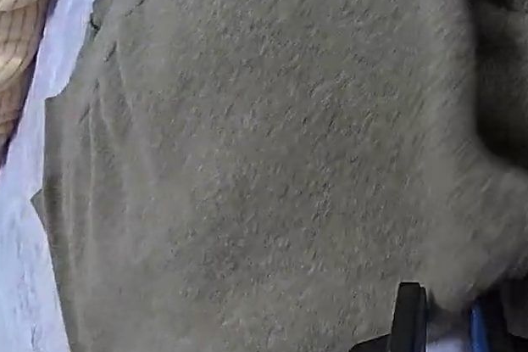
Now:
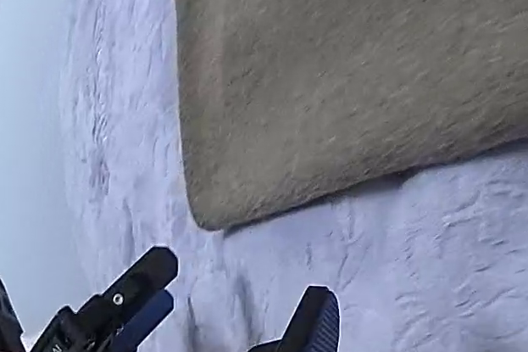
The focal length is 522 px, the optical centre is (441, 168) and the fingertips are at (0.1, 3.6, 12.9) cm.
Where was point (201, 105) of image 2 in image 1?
out of view
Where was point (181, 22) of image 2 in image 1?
[59, 288]
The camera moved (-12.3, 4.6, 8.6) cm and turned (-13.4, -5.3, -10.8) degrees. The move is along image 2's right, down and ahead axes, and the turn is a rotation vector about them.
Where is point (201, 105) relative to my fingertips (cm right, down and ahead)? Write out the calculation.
In image 1: out of view, so can't triangulate
Estimated depth ≈ 26.7 cm
Right of the camera ≈ -13.3 cm
Down from the camera ≈ -3.5 cm
From the fingertips = (right, down, depth) - fingertips = (-13.3, -3.5, 26.7) - (0.1, 3.6, 12.9) = (-13.4, -7.1, 13.8) cm
If I closed now, would that point be between the fingertips? no
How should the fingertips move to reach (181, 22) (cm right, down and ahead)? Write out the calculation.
In image 1: (59, 288)
Lens distortion: too large to triangulate
Estimated depth ≈ 27.4 cm
Right of the camera ≈ -15.4 cm
Down from the camera ≈ -8.7 cm
From the fingertips = (right, down, depth) - fingertips = (-15.4, -8.7, 27.4) - (0.1, 3.6, 12.9) = (-15.5, -12.3, 14.5) cm
If I closed now, would that point be between the fingertips? no
